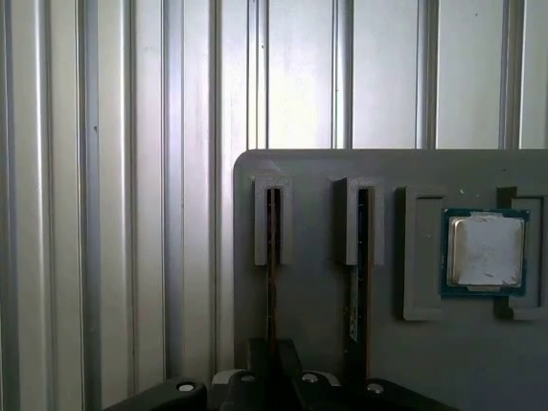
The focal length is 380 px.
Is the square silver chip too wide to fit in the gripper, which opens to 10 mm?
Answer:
yes
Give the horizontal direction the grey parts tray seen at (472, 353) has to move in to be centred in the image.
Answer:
left
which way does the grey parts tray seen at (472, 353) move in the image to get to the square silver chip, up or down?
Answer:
up
